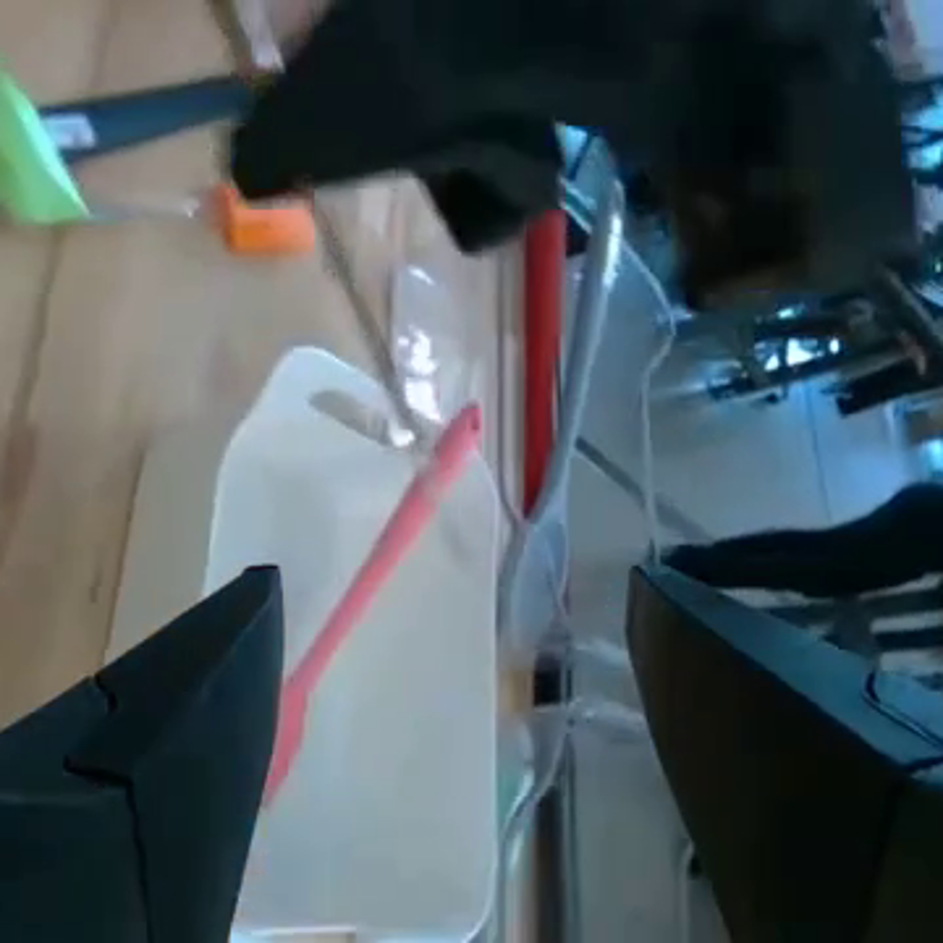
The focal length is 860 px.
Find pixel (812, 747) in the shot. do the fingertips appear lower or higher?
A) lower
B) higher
B)
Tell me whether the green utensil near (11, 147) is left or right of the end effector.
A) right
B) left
B)
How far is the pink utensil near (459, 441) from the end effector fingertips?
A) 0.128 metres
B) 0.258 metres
B)
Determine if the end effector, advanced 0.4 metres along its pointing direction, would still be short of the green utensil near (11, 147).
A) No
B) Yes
A)
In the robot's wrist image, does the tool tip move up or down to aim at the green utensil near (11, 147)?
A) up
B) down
A)
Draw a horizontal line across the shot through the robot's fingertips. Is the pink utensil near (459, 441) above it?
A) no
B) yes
B)
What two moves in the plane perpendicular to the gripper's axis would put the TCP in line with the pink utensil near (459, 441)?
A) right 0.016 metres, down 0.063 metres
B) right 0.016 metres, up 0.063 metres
A)
